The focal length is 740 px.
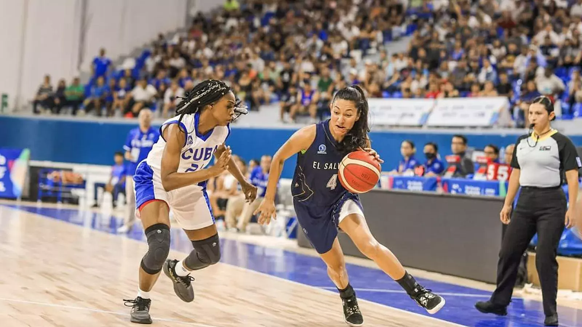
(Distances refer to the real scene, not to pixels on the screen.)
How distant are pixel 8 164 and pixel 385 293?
48.4ft

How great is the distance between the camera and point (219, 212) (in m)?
15.0

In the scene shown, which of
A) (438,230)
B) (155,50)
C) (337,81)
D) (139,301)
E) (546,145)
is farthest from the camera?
(155,50)

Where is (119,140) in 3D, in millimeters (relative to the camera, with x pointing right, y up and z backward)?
(-4856, 642, -21047)

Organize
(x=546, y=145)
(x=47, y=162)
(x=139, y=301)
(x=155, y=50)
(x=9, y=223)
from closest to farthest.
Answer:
1. (x=139, y=301)
2. (x=546, y=145)
3. (x=9, y=223)
4. (x=47, y=162)
5. (x=155, y=50)

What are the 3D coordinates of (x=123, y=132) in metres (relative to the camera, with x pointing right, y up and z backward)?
(-4.72, 0.86, -20.95)

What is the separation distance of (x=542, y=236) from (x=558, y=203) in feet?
1.01

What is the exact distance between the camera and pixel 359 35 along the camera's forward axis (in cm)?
2078

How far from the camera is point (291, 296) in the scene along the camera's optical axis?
7207 mm

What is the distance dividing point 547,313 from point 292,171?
11156 mm

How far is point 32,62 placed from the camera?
2523cm

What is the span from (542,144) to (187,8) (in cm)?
2400

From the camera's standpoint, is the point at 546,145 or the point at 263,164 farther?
the point at 263,164

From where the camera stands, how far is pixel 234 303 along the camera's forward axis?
6.61 m

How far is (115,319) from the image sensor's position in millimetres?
5395

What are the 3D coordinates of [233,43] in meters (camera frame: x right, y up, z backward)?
(-1.84, 3.86, -23.97)

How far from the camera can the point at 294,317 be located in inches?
237

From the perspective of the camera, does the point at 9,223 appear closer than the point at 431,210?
No

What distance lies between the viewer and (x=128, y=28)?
27.6 meters

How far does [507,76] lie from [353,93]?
431 inches

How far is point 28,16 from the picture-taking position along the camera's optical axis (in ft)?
82.2

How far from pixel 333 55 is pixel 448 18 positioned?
3.20 meters

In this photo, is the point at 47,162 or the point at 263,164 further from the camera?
the point at 47,162
